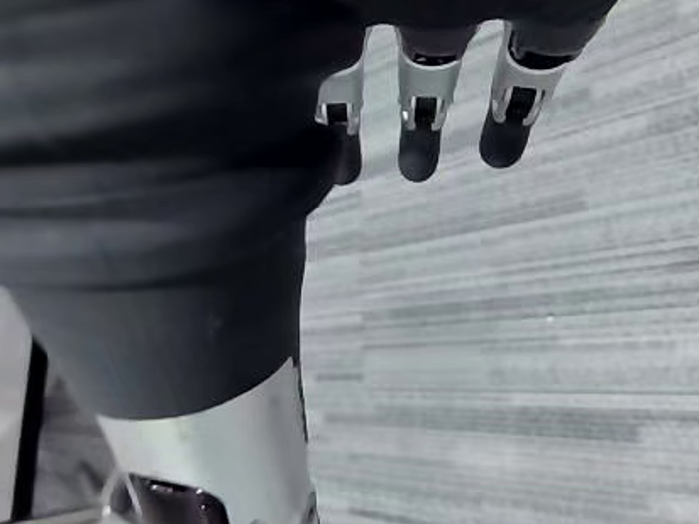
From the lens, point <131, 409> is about 67 mm away.
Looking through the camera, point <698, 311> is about 472 mm away.
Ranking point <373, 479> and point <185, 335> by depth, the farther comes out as point <373, 479>.
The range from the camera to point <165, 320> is 60 mm.
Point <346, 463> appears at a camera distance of 687 mm.
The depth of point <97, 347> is 62 mm.
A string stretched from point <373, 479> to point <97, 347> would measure 658 mm.
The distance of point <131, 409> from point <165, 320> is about 16 mm.
